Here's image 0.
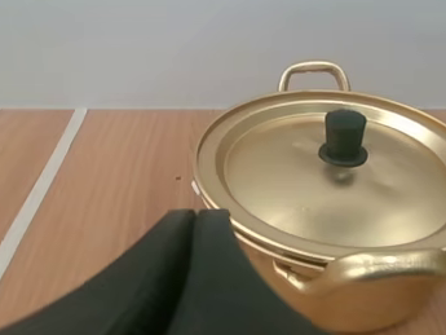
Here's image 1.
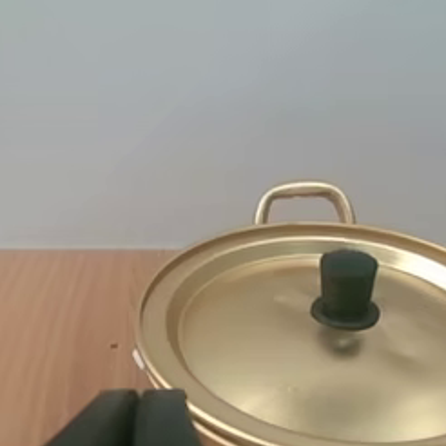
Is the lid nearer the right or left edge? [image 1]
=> right
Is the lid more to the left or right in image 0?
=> right
